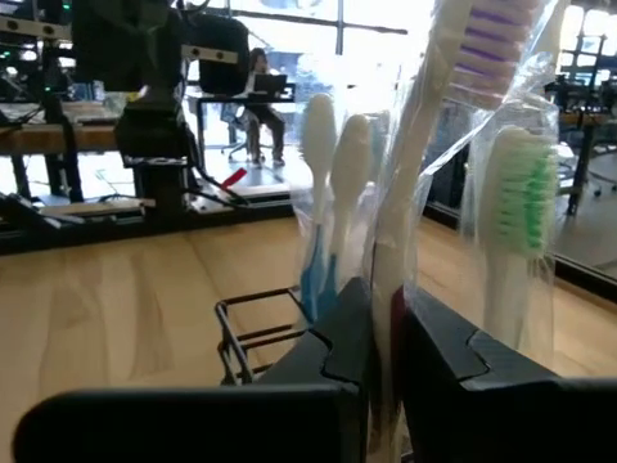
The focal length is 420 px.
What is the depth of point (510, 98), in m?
0.098
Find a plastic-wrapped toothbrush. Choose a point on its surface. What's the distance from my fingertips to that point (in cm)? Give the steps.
Where the fingertips would meet: pixel (388, 299), depth ≈ 10.9 cm
Plastic-wrapped toothbrush: pixel (519, 181), depth ≈ 9.9 cm
Forward = object depth - fingertip depth = 9.9 - 10.9 = -1.0 cm
Right of the fingertips ≈ 3.0 cm
Down from the fingertips ≈ -2.9 cm
Straight-line distance = √(forward² + right² + down²) = √((-1.0)² + 3.0² + (-2.9)²) = 4.3 cm
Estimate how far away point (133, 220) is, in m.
0.525
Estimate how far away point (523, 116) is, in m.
0.101
